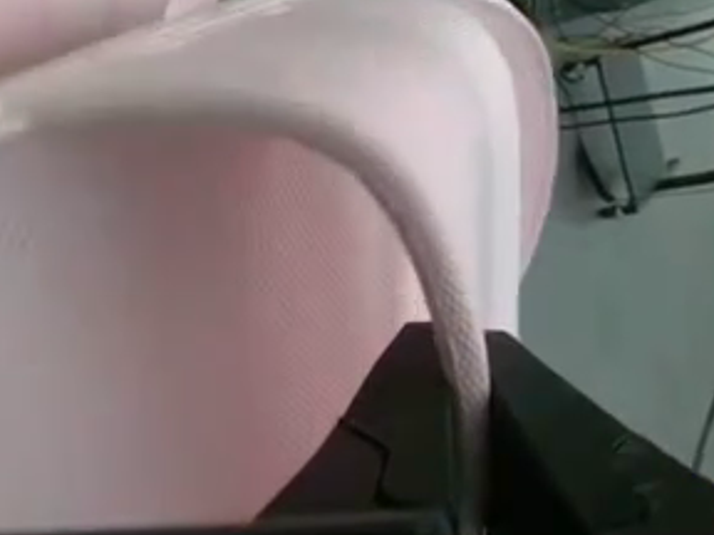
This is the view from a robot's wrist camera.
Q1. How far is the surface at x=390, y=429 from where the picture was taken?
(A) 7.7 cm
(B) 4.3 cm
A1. (A) 7.7 cm

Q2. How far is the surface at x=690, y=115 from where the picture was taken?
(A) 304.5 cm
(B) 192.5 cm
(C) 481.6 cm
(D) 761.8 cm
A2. (A) 304.5 cm

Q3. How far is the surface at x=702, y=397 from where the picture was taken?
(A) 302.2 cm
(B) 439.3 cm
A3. (A) 302.2 cm

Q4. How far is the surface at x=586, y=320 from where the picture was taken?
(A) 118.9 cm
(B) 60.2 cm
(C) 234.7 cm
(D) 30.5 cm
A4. (C) 234.7 cm

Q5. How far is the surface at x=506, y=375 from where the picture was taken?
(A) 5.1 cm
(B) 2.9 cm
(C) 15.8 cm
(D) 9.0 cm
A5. (D) 9.0 cm

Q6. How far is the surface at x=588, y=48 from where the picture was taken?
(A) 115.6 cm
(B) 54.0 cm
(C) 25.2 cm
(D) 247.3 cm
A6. (D) 247.3 cm

